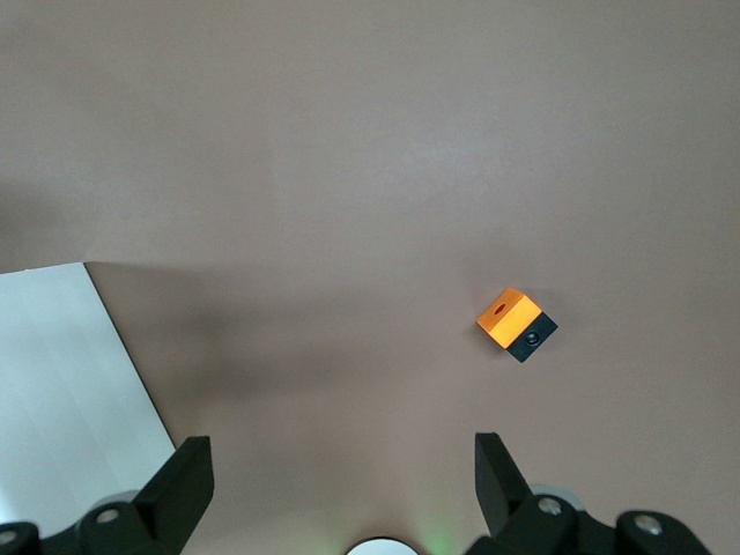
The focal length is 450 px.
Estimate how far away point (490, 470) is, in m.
0.127
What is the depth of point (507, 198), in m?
0.641
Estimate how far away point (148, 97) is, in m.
0.628
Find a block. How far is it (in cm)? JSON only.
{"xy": [517, 324], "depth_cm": 59.3}
